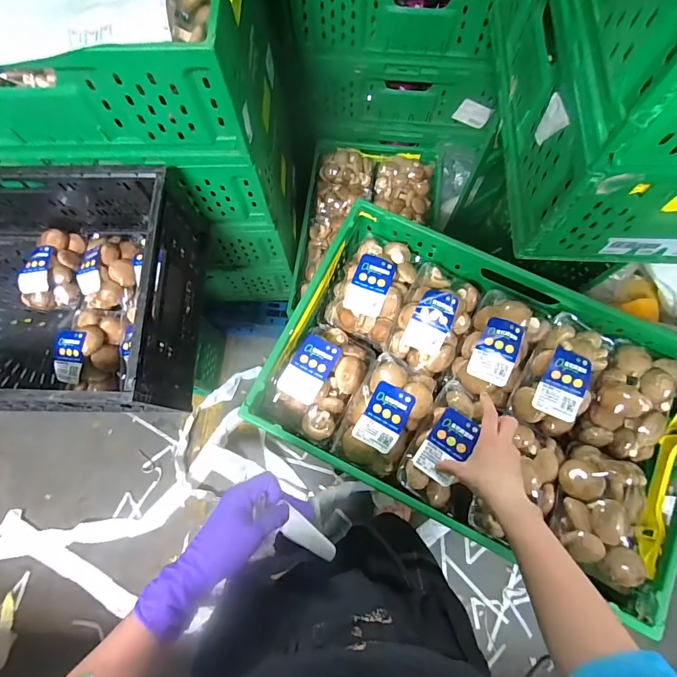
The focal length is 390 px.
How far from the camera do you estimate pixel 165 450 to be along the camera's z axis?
50.22 inches

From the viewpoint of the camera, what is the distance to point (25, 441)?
4.338 feet

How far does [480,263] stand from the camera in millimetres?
636

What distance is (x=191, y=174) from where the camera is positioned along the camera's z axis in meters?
0.707

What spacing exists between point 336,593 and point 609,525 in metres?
0.359

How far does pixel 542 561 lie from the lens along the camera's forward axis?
1.307 ft

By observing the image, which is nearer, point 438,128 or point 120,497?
point 438,128

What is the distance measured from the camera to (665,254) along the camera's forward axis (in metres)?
0.620

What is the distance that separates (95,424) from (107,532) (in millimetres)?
347

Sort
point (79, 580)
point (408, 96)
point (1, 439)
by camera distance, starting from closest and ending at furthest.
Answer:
point (408, 96) → point (79, 580) → point (1, 439)

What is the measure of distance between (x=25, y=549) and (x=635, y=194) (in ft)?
5.764

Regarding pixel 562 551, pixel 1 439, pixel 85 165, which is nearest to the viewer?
pixel 562 551

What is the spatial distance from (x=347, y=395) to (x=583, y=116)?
18.79 inches

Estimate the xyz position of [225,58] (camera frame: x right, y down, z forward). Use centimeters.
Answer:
(-15.1, -37.5, 52.6)

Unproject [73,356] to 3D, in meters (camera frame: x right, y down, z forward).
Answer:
(-0.477, 0.032, 0.710)

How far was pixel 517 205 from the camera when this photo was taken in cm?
65.1

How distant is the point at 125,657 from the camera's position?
315mm

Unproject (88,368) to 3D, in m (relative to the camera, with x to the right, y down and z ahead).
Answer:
(-0.458, 0.055, 0.722)

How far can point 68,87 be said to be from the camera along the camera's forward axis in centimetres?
55.1

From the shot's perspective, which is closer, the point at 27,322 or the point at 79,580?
the point at 27,322

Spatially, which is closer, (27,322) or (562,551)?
(562,551)

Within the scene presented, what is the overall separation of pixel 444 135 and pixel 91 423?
1.447 m

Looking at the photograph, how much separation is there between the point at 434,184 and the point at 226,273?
0.657 meters
